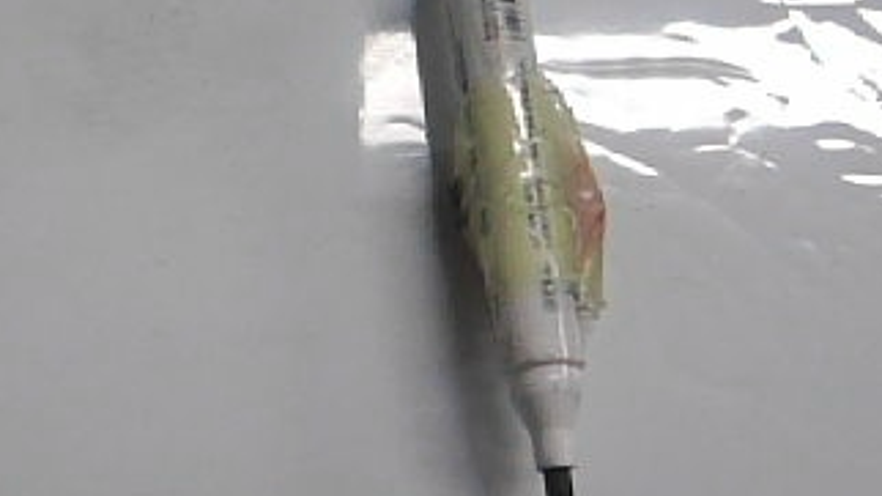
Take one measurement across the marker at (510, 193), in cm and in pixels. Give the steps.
Physical span: about 2.6 cm
Edges: (460, 208), (592, 170)
Span in pixels = sqrt((592 - 460)^2 + (208 - 170)^2) = 137 px
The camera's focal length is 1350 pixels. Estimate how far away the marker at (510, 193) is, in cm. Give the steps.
Depth = focal length * physical span / span in pixels = 1350 * 2.6 / 137 = 25.6 cm
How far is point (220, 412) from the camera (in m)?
0.26
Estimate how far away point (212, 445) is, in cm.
25.9
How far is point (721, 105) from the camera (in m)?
0.29
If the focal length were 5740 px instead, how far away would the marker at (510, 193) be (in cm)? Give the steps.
Depth = focal length * physical span / span in pixels = 5740 * 2.6 / 137 = 108.9 cm
